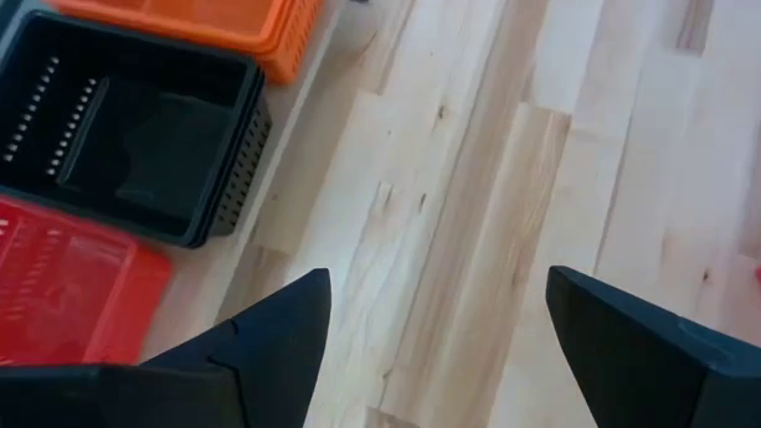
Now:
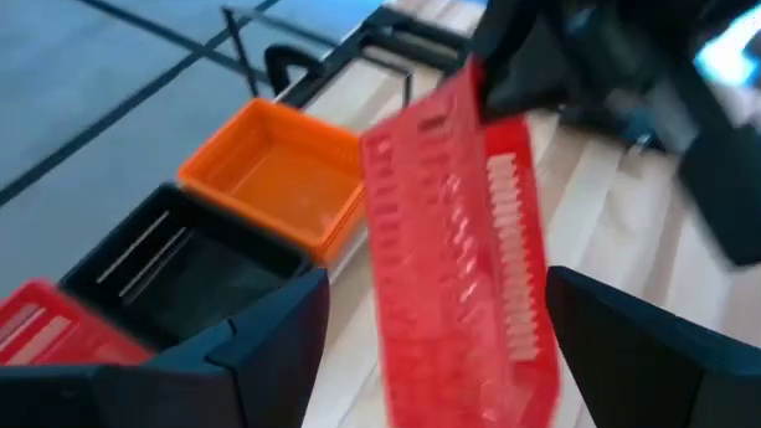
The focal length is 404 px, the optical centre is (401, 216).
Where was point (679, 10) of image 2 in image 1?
moved
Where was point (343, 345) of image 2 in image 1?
[336, 175]
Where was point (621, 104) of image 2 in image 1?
moved
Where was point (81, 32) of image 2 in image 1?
out of view
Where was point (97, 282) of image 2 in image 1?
[7, 159]
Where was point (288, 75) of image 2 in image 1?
out of view
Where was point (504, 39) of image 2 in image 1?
moved
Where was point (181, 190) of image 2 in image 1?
[59, 15]
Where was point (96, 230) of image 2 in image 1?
hidden
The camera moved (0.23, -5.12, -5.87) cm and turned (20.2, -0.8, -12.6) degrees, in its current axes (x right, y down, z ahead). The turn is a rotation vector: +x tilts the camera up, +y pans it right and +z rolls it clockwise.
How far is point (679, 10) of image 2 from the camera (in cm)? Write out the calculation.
In image 1: it moved, so can't triangulate
Depth: about 11.6 cm
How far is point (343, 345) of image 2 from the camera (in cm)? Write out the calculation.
In image 1: (336, 175)
Lens distortion: small
Corrected for the turn = (336, 175) rotated by (-20.2, 0.8, 12.6) degrees = (335, 305)
Shift in y = 305 - 345 = -40 px
Pixels from centre = 305 - 216 = 89 px
Depth = (focal length * move down - pixels from centre * move ahead) / shift = (404 * (-5.12) - 89 * (-5.87)) / (-40) = (-2068.48 - (-522.43)) / (-40) = -1546.05 / (-40) = 38.7 cm
